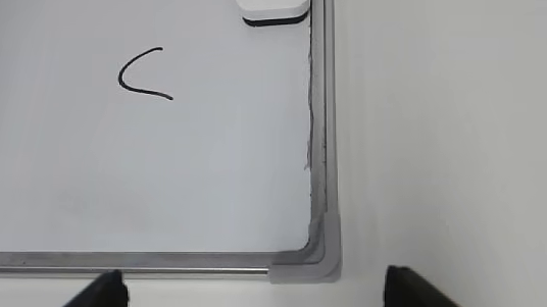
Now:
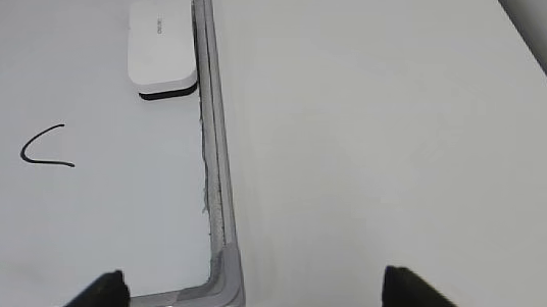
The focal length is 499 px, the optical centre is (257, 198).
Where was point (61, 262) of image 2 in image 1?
[159, 205]
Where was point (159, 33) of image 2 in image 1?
out of view
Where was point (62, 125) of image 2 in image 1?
[160, 49]
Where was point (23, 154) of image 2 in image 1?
[121, 79]
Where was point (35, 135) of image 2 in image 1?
[132, 57]
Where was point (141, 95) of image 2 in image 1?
[246, 21]
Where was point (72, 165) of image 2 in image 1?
[171, 98]
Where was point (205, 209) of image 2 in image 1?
[307, 166]
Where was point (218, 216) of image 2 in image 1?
[321, 176]
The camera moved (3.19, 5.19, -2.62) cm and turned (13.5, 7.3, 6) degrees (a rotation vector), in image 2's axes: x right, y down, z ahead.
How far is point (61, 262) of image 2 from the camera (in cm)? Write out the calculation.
Same point in image 1: (159, 205)
Lens distortion: small
Corrected for the turn = (159, 205) rotated by (-13.5, -7.3, -6) degrees = (94, 342)
Disparity in y = 342 - 262 = 80 px
Pixels from centre = 342 - 198 = 144 px
Depth = (focal length · move down - pixels from centre · move ahead) / disparity = (499 · 5.19 - 144 · (-2.62)) / 80 = (2589.81 - (-377.28)) / 80 = 2967.09 / 80 = 37.1 cm
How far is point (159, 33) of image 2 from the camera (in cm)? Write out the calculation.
Same point in image 1: out of view, so can't triangulate
Depth ≈ 46.4 cm
